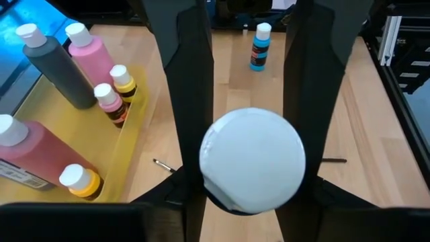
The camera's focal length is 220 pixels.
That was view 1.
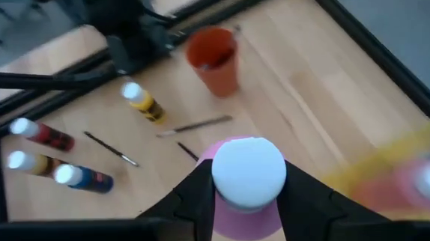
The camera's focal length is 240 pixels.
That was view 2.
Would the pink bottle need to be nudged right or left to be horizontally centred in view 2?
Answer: left
